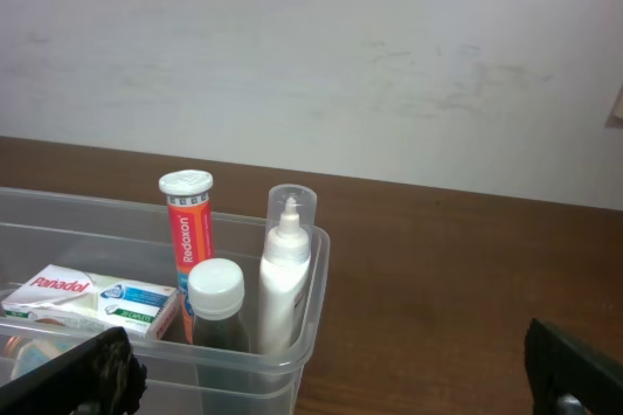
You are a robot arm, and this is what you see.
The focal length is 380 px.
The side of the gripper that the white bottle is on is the left.
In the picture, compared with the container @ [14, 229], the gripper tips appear lower.
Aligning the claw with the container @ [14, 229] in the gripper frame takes 26.0 centimetres to the left and 8.0 centimetres down.
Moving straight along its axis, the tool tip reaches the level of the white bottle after 13.3 centimetres.
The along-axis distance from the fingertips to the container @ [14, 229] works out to 21.4 centimetres.
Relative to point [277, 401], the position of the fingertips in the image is higher.
